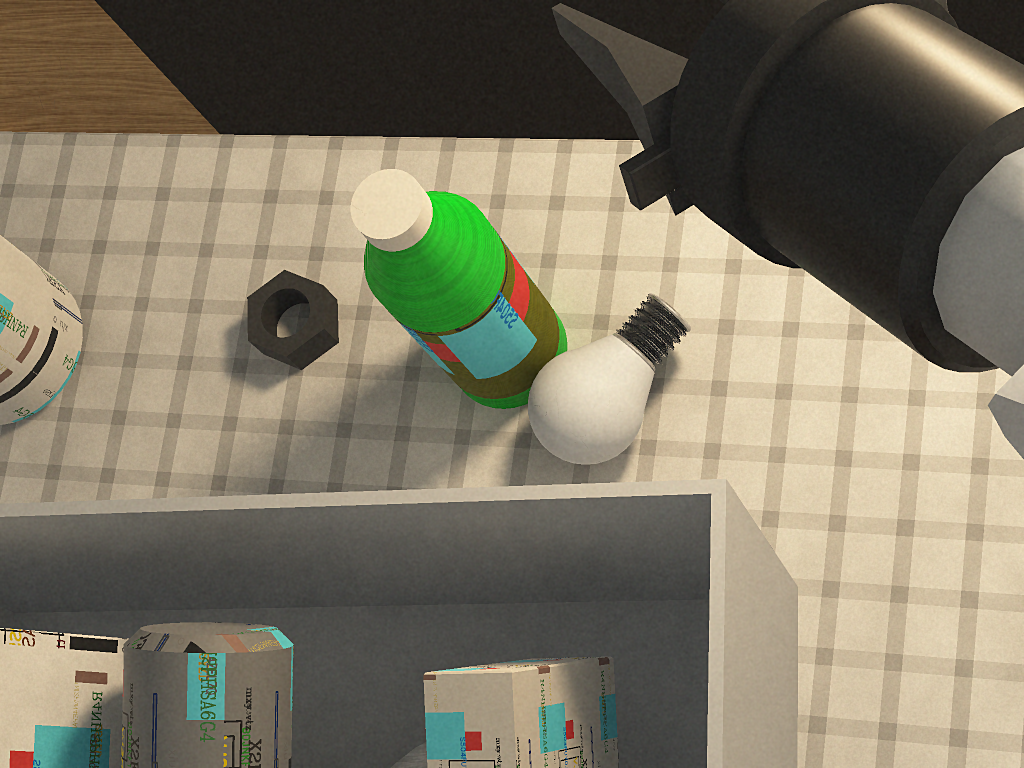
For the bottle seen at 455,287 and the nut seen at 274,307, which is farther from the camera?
nut

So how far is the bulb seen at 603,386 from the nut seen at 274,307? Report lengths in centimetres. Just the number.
18.7

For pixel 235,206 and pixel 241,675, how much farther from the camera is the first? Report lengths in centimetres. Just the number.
27.4

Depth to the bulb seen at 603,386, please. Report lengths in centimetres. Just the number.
96.0

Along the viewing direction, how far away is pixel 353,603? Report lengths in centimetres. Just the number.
100.2

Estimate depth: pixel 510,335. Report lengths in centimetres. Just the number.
95.5

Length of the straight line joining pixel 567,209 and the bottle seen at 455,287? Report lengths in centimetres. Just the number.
15.9

